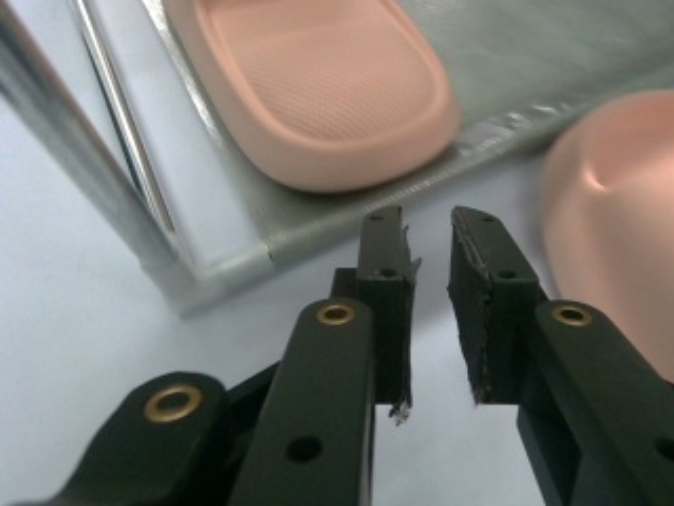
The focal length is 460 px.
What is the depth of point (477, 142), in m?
0.192
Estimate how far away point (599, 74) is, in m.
0.222
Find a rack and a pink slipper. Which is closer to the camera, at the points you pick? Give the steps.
Rack: at (68, 159), depth ≈ 9.2 cm
Pink slipper: at (321, 89), depth ≈ 16.3 cm
Comparison: 9.2 < 16.3
Closer: rack
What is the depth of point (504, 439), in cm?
13.9
